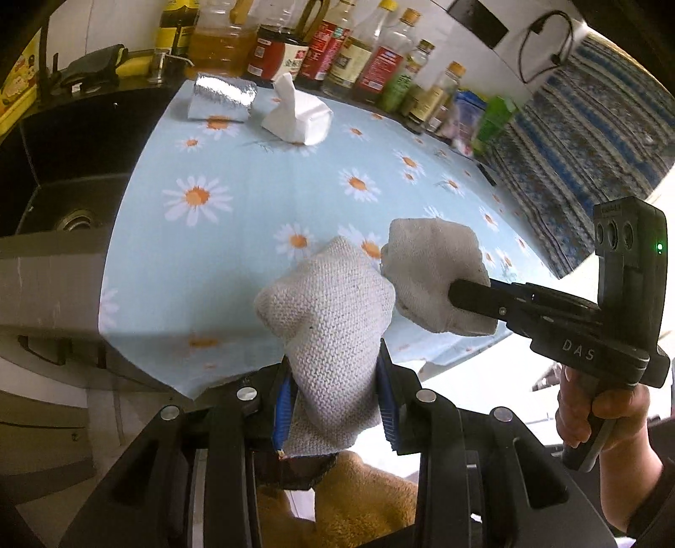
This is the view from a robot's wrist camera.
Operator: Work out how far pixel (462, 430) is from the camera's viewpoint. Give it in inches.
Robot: ~2.5in
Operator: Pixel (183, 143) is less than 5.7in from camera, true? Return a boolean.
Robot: False
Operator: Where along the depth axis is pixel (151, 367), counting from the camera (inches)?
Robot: ~8.2in
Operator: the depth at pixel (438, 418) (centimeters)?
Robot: ~6.5cm
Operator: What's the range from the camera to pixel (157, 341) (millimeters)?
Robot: ~151mm
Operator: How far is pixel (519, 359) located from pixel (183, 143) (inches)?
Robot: ~91.8in
